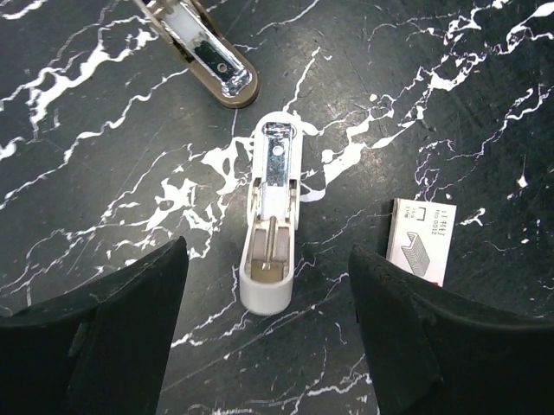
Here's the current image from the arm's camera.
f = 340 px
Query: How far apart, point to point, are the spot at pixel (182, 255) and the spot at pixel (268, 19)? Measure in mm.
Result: 149 mm
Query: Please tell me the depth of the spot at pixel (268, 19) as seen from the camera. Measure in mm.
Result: 200 mm
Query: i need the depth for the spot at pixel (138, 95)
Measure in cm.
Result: 20 cm
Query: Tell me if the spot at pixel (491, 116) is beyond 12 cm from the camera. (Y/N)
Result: Y
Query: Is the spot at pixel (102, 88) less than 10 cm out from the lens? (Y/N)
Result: N
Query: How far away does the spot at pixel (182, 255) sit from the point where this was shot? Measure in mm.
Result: 143 mm
